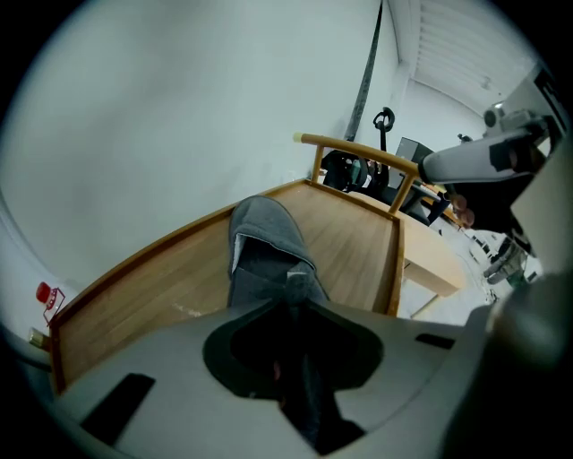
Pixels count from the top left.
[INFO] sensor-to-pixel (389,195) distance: 101 centimetres
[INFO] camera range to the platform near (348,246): 21 centimetres
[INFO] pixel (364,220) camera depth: 27 centimetres
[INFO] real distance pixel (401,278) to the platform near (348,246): 9 centimetres
